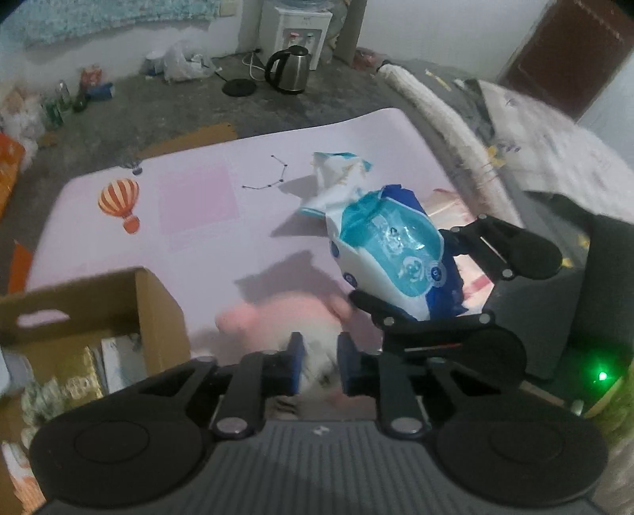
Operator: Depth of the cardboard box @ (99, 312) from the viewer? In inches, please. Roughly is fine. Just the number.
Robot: 8
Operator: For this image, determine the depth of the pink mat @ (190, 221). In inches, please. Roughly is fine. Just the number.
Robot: 12
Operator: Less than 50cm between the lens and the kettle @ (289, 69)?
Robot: No.
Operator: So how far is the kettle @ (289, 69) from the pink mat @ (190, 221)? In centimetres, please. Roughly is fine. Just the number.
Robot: 108
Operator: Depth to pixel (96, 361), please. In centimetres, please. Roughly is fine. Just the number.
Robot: 21
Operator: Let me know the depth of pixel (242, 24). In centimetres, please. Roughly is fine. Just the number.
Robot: 104
